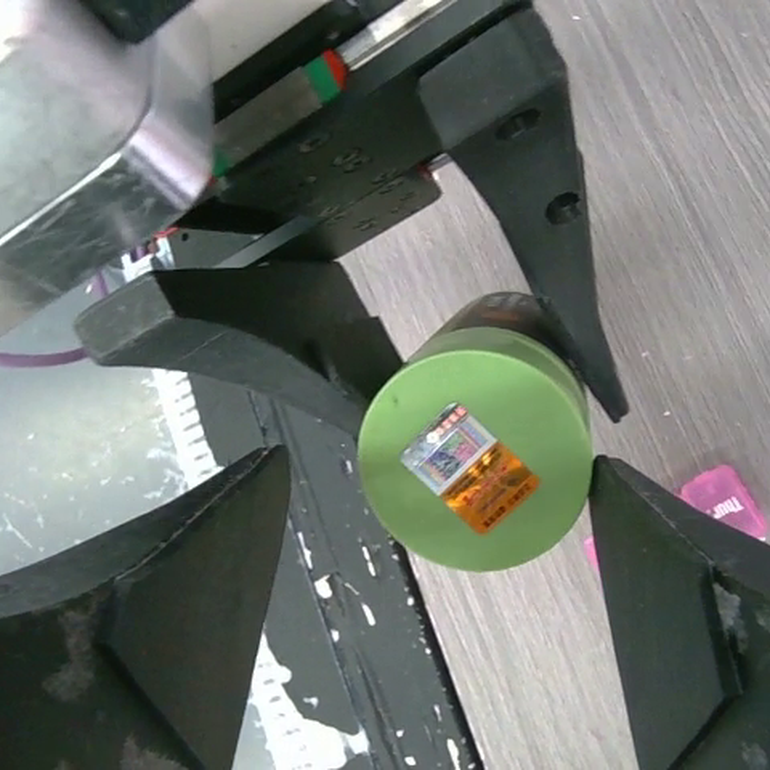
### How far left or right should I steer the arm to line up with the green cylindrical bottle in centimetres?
1 cm to the right

